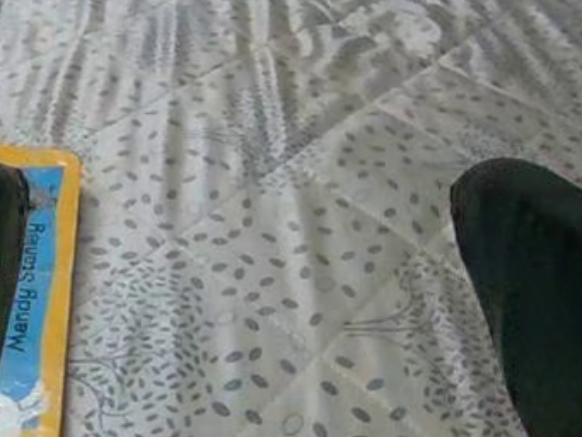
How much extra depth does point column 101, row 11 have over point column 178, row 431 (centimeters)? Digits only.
21.9

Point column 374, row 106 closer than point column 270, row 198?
No.

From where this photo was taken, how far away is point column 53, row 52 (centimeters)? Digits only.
46.7

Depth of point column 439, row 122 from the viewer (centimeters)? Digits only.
49.0

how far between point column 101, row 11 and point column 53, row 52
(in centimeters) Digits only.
6.9

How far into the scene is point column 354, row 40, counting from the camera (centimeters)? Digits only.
55.2

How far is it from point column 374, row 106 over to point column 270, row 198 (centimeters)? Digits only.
12.9

